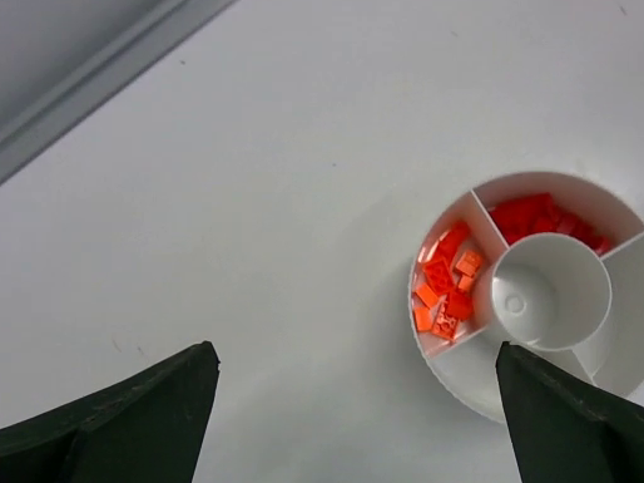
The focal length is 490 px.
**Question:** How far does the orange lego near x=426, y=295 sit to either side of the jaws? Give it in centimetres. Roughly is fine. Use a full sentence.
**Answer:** To be in line with the orange lego near x=426, y=295, the fingertips should slide 4 cm right.

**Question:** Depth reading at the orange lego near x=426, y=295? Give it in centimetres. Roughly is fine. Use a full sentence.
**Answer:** In this image, the depth of the orange lego near x=426, y=295 is roughly 33 cm.

